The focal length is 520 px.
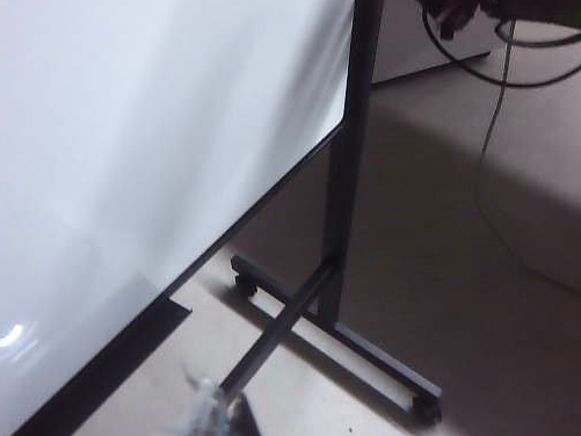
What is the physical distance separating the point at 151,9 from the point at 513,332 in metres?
1.15

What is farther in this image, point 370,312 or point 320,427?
point 370,312

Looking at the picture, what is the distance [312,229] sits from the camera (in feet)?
4.68

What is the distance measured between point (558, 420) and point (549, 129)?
0.92 meters

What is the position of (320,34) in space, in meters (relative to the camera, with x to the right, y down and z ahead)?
(0.030, -0.183, 0.520)

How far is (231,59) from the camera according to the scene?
0.42 metres

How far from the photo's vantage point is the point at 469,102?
174.7 cm

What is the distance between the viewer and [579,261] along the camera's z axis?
1350 mm

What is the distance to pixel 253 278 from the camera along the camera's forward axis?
1.26m

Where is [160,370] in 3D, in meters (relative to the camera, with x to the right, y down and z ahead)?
(-0.289, 0.338, 1.175)

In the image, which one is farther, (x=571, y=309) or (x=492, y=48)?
(x=492, y=48)

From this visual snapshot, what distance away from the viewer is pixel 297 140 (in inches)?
23.22

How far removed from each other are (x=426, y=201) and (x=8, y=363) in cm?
126.1

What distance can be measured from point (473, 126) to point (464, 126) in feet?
0.09

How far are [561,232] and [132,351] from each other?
1.27 metres

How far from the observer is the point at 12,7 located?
0.26 metres

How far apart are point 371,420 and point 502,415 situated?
26.9 centimetres

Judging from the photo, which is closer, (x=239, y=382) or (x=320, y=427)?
(x=239, y=382)

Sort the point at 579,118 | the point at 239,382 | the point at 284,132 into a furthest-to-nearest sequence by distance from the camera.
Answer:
the point at 579,118 > the point at 239,382 > the point at 284,132

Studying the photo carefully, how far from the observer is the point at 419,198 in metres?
1.49

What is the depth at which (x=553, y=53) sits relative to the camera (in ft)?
6.22

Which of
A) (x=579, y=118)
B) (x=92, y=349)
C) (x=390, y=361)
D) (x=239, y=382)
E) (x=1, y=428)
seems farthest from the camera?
(x=579, y=118)

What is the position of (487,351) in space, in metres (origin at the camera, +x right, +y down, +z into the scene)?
(0.438, 0.298, 1.199)
